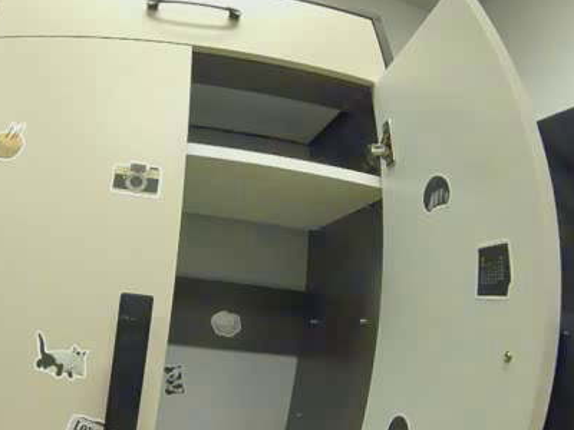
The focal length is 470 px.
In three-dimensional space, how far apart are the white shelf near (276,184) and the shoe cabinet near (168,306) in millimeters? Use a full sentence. Taking depth into account, the white shelf near (276,184) and the shoe cabinet near (168,306) are 226 mm apart.
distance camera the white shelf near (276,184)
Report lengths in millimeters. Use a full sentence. The white shelf near (276,184) is at a depth of 564 mm.
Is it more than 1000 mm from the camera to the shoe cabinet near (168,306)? No.
